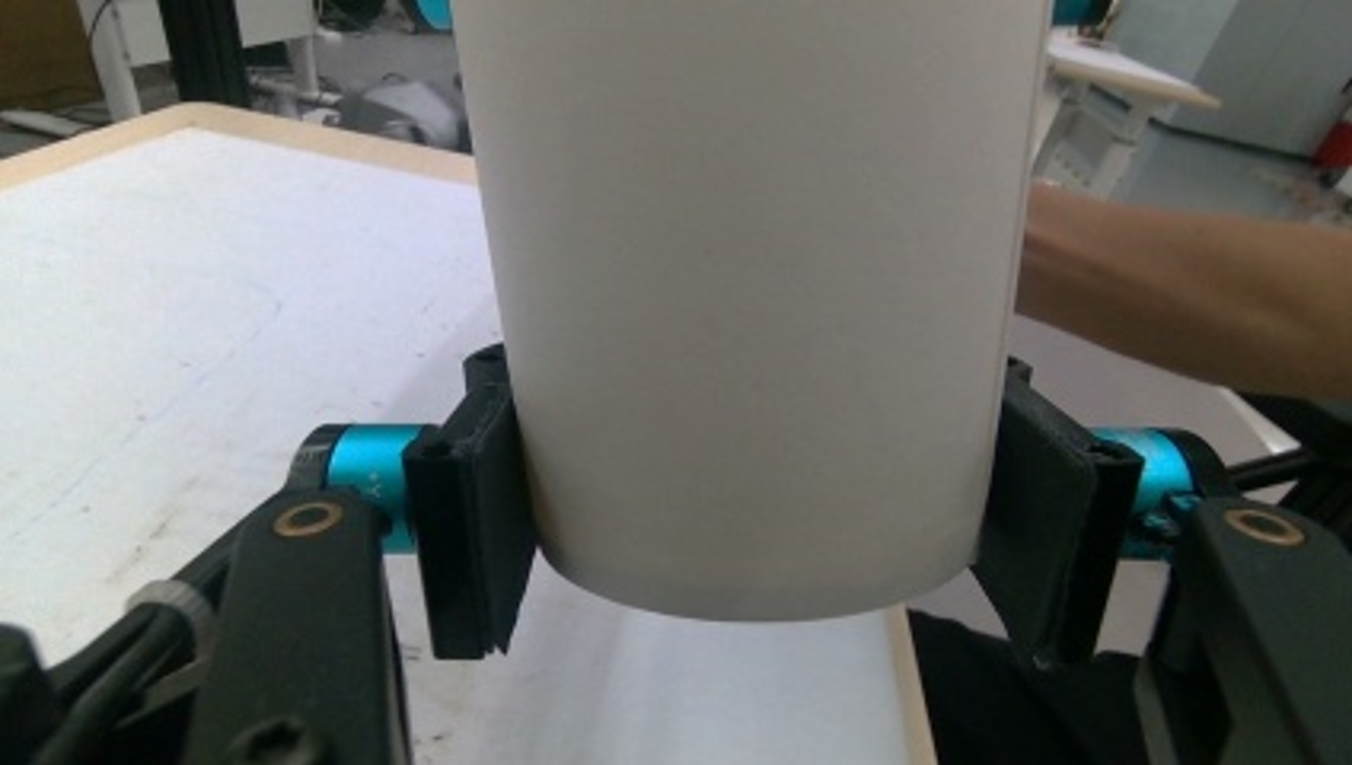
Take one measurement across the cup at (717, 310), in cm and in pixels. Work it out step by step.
Physical size ≈ 5.6 cm
Opposite edges: (502, 310), (1012, 310)
Apparent size = 1012 - 502 = 510 px
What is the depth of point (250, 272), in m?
0.383
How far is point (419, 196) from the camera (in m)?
0.513
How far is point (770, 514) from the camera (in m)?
0.071
